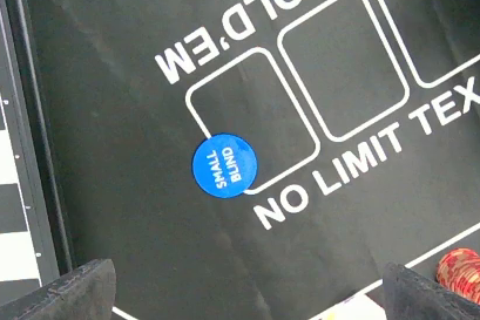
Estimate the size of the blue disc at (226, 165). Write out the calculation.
Physical size ≈ 4.9 cm
Endpoints: (193, 165), (257, 165)
Size in pixels = 257 - 193 = 64 px
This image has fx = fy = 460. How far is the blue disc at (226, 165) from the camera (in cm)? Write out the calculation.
Distance = focal length × physical size / size in pixels = 460 × 4.9 / 64 = 35.2 cm
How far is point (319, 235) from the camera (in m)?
0.38
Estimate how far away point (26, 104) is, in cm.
29.8
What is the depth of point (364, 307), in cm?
38.3
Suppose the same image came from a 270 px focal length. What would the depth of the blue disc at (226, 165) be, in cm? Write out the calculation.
Distance = focal length × physical size / size in pixels = 270 × 4.9 / 64 = 20.7 cm
